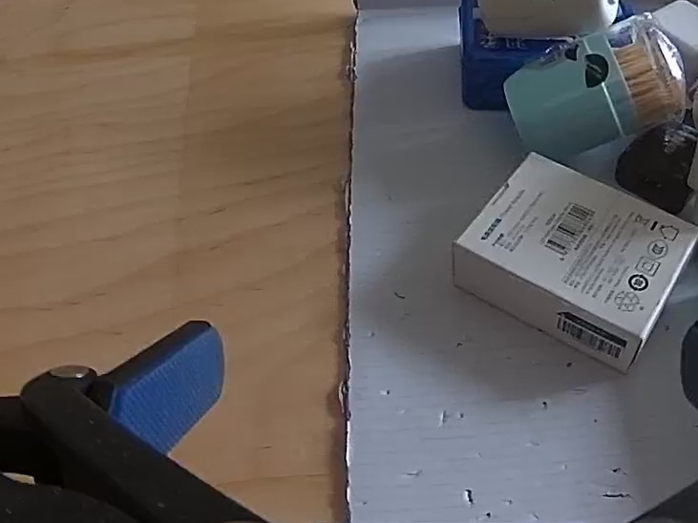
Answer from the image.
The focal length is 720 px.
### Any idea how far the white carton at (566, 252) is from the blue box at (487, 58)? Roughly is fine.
10 cm

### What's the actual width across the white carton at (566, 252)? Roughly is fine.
7 cm

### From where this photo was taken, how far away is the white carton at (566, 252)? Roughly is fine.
25 cm

